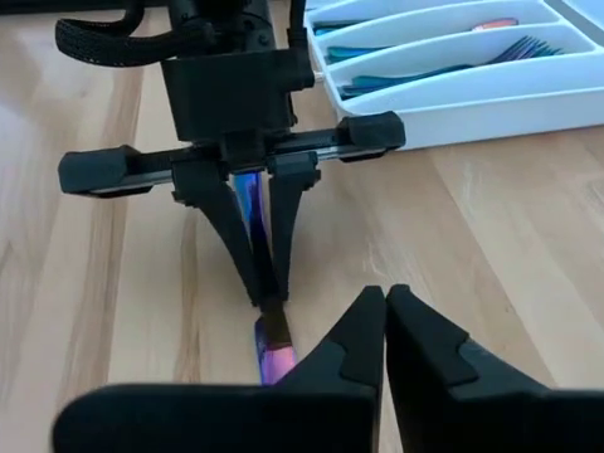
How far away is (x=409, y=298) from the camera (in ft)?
0.300

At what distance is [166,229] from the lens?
29.2 cm

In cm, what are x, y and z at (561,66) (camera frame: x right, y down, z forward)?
(21.0, -13.0, 30.6)

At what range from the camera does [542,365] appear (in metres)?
0.215

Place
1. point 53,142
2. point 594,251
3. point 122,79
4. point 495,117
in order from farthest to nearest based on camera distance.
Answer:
point 122,79, point 53,142, point 495,117, point 594,251

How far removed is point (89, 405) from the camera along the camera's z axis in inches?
1.43

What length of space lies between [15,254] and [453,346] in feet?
0.993

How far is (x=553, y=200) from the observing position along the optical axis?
29.3cm

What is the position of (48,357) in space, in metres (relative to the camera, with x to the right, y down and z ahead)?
(-0.138, 0.072, 0.237)

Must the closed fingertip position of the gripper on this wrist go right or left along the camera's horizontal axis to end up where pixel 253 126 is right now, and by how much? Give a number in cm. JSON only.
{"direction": "left", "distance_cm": 4.4}

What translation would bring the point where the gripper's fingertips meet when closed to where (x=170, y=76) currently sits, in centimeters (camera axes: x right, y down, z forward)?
(-8.0, -8.6, 7.9)

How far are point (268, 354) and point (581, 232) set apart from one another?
0.235 meters

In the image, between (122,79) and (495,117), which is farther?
(122,79)

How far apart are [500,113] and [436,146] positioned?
0.056 metres

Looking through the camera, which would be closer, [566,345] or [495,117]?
[566,345]

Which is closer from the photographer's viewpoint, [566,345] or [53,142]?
[566,345]

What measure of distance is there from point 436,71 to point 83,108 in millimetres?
328

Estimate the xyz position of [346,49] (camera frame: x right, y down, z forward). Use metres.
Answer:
(0.046, -0.177, 0.404)

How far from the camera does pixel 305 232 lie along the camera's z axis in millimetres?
284

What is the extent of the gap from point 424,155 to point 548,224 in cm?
10.9

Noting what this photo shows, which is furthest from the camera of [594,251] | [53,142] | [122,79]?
[122,79]

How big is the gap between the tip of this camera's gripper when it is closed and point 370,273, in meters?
0.155

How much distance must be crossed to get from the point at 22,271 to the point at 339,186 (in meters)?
0.217

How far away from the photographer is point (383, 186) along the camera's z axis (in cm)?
31.0

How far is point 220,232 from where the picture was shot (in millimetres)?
232

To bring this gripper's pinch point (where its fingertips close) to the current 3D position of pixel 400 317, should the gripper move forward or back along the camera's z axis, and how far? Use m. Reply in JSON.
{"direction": "back", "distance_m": 0.025}

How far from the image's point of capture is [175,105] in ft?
0.617
